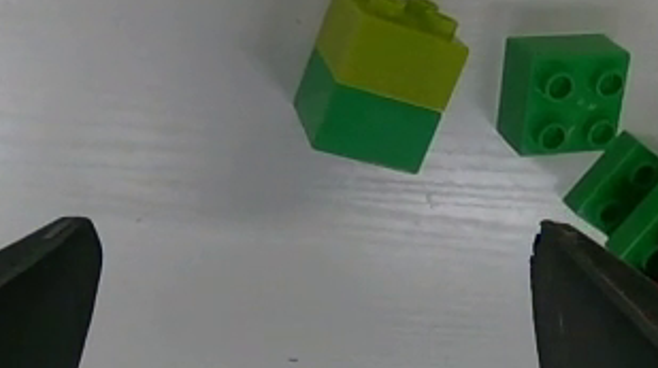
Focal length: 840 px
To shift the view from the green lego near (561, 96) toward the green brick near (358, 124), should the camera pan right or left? left
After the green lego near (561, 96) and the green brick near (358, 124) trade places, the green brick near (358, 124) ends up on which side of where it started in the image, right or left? right
